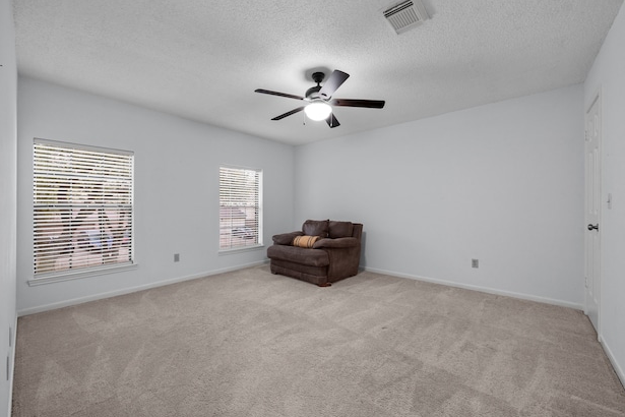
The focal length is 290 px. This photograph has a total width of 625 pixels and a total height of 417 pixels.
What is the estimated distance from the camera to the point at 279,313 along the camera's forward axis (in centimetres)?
314

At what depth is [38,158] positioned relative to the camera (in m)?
3.15

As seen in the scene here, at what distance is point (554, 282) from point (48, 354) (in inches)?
203

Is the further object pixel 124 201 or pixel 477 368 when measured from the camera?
pixel 124 201

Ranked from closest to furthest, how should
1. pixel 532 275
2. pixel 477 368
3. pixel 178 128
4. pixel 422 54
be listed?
pixel 477 368 < pixel 422 54 < pixel 532 275 < pixel 178 128

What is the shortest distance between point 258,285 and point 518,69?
4.10 meters

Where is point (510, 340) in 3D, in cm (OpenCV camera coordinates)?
(175, 116, 256)

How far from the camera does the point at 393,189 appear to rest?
4.88 m

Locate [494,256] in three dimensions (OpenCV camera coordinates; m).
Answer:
(2.45, 0.65, 3.90)

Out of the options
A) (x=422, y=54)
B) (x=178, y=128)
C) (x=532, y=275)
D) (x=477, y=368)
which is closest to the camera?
(x=477, y=368)

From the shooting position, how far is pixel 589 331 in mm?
2742

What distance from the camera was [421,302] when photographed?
139 inches

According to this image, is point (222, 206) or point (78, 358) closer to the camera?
point (78, 358)

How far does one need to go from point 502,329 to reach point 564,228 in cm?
162

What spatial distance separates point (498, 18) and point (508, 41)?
15.8 inches

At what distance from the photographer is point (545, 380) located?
1.98m

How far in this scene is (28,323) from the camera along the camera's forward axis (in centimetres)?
280

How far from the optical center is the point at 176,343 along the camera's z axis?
245cm

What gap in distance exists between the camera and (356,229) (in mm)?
4961

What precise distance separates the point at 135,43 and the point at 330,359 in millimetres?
3106

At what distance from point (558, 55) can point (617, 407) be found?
2826mm

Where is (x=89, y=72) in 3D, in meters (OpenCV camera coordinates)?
(-2.35, -1.43, 2.96)
